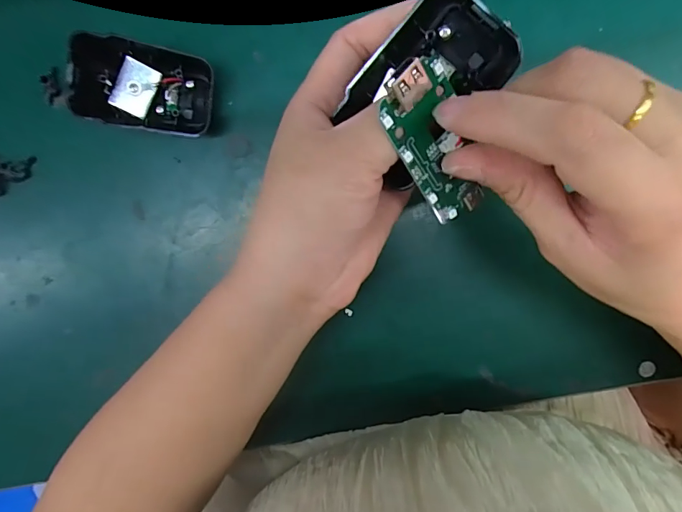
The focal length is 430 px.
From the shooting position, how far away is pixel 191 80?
9.55 inches

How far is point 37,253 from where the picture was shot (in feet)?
0.921

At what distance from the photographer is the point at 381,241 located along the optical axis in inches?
7.15

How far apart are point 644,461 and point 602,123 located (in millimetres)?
158

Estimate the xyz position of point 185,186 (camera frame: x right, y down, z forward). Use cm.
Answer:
(-9.7, -4.3, 26.6)

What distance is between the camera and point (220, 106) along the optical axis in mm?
256

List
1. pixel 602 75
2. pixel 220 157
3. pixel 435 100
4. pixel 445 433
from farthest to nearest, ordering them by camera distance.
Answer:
pixel 220 157 > pixel 445 433 > pixel 435 100 > pixel 602 75

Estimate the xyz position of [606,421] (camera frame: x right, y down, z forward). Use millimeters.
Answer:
(171, 107, 276)

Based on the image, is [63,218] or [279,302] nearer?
[279,302]

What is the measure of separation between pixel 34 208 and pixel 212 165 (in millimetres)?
123

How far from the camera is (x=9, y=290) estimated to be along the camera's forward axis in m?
0.279

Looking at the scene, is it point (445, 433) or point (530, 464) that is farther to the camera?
point (445, 433)

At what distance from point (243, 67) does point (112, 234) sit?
131 millimetres

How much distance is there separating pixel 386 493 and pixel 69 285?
9.36 inches

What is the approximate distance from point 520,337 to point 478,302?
3.4 cm

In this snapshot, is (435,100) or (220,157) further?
(220,157)

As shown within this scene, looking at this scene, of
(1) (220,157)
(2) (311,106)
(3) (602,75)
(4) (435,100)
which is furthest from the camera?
(1) (220,157)

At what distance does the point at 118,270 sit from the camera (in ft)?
0.906

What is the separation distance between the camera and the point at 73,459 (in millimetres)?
214

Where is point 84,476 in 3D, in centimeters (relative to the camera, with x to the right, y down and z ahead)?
(-12.5, 10.7, 20.8)

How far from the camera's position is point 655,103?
122mm

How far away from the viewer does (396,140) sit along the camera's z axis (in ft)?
0.488

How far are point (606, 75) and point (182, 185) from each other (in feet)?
0.739
